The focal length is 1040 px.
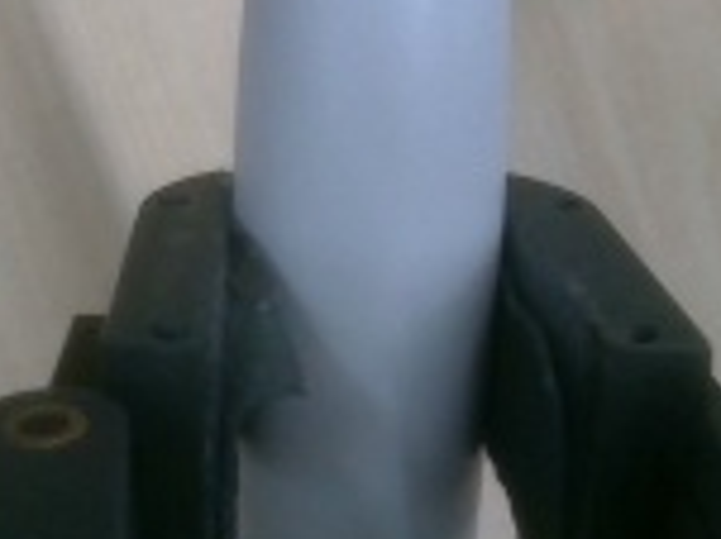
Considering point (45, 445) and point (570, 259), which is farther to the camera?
point (570, 259)

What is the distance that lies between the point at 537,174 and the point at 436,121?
0.116 m

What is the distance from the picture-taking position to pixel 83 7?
0.590 feet

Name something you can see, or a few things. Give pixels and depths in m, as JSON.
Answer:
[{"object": "white toothbrush", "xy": [365, 164], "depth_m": 0.085}]

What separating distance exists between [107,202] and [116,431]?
0.376ft

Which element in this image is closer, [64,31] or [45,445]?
[45,445]

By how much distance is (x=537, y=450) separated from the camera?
3.33 inches

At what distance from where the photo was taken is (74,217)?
0.176 m

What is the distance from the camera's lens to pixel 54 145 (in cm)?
17.6

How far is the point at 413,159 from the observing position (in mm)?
86

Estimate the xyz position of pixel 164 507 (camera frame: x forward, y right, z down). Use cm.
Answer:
(7.4, -1.4, 1.7)

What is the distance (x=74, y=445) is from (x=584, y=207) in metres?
0.052

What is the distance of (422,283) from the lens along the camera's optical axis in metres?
0.089

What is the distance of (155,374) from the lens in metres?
0.072

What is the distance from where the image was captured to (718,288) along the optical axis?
8.04 inches

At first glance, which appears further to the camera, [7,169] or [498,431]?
[7,169]

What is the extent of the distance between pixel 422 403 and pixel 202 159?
3.99 inches

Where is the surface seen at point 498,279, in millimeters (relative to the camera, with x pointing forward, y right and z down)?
(93, 12, 1)
